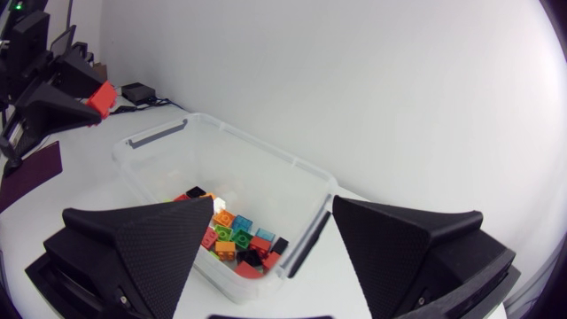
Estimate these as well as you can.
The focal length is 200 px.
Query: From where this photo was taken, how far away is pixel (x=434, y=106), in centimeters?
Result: 34.7 centimeters
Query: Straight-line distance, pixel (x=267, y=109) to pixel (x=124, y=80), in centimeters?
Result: 131.0 centimeters
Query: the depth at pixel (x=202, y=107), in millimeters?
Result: 748 millimeters
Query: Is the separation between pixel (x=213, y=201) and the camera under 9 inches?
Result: Yes
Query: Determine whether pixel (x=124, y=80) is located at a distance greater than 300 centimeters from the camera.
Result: No
